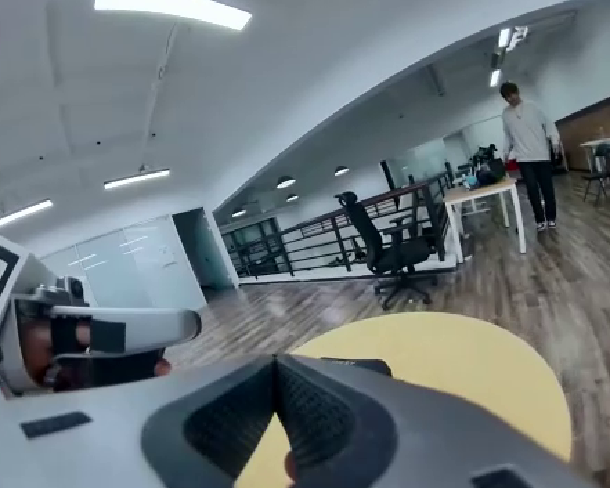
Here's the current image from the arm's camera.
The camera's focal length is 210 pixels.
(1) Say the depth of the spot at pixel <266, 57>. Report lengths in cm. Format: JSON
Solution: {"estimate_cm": 228.1}
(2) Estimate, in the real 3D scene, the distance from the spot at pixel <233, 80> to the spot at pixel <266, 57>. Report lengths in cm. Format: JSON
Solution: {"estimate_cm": 63.2}
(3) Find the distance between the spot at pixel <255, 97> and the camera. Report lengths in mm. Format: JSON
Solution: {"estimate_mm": 2874}
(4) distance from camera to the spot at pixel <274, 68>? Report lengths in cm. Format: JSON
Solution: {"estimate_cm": 246.7}
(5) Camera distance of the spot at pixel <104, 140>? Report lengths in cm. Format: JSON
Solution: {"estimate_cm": 232.5}
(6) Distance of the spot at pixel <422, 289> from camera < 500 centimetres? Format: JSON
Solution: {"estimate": true}
